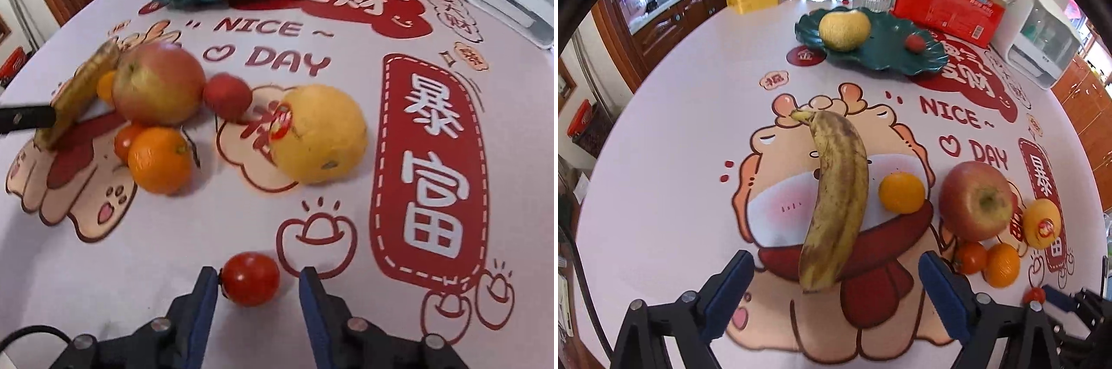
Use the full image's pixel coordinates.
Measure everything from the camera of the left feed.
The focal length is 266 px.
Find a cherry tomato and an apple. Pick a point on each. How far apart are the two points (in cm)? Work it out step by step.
Cherry tomato: at (251, 279), depth ≈ 11.8 cm
Apple: at (157, 82), depth ≈ 14.1 cm
Difference in the image plane ≈ 12.3 cm
Depth difference = 14.1 - 11.8 = 2.3 cm
Total distance = √(difference in the image plane² + depth difference²) = √(12.3² + 2.3²) = 12.5 cm
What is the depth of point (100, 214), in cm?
16.7
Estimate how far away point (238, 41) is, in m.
0.225
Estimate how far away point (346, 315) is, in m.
0.082
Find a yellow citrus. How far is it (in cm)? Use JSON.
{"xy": [320, 134], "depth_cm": 11.8}
